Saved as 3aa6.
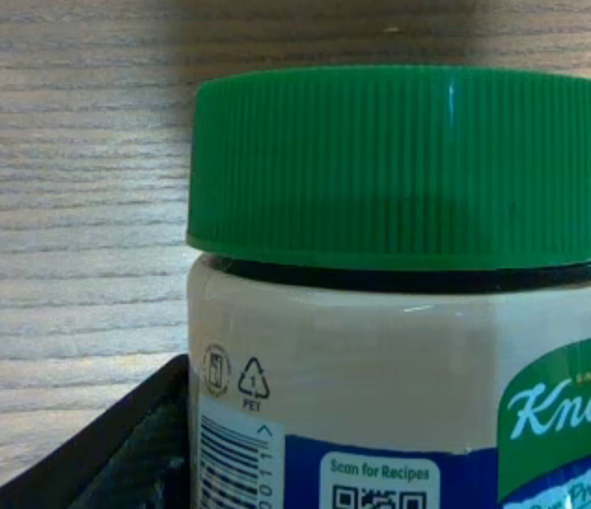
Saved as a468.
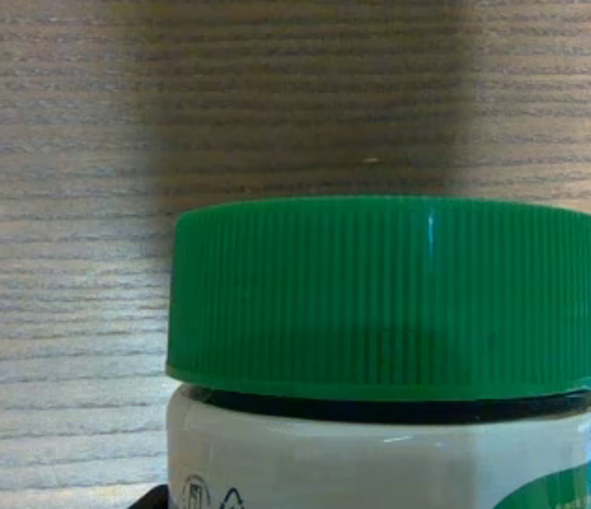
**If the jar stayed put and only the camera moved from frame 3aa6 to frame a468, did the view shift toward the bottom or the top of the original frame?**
the top

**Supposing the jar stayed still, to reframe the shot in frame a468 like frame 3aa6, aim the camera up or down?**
down

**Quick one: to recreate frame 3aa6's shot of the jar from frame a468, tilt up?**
no

